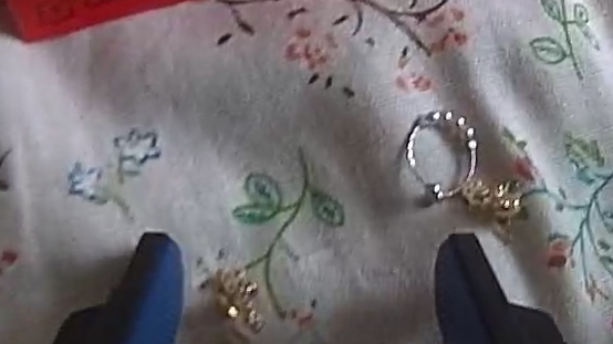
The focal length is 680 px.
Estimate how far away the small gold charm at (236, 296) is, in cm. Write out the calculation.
Physical size ~ 1.3 cm
Opposite edges: (213, 273), (262, 322)
Size in the image = sqrt((262 - 213)**2 + (322 - 273)**2) = 69 px
Distance from the camera = focal length * physical size / size in the image = 680 * 1.3 / 69 = 12.8 cm
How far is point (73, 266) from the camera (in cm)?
12.0
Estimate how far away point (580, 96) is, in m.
0.154
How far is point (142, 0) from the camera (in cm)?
14.6
